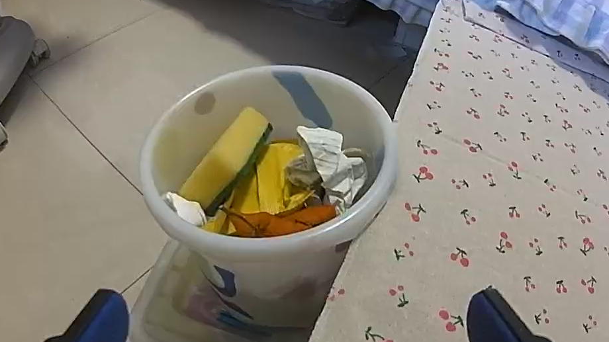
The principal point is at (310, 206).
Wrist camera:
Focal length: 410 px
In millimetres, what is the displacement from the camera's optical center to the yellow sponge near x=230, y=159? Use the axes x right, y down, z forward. (-49, -15, 296)
